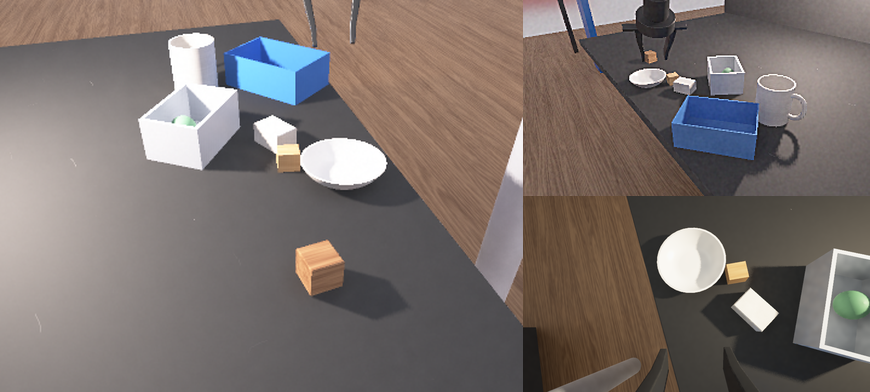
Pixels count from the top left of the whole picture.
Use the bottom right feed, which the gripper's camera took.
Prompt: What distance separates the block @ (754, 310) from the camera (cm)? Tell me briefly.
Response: Roughly 24.9 cm.

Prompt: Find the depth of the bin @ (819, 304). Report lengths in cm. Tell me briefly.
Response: 22.5 cm or so.

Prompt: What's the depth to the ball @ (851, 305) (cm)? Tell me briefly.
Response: 23.2 cm, roughly.

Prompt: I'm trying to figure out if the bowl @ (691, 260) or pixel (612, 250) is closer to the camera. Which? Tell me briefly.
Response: Should be the bowl @ (691, 260).

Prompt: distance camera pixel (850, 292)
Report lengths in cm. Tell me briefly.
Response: I'd say 24.1 cm.

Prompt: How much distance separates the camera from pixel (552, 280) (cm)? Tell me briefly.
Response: Somewhere near 110.8 cm.

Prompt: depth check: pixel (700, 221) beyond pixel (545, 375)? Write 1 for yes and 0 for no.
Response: 0

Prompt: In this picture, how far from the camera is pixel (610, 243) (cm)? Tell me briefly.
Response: Close to 113.0 cm.

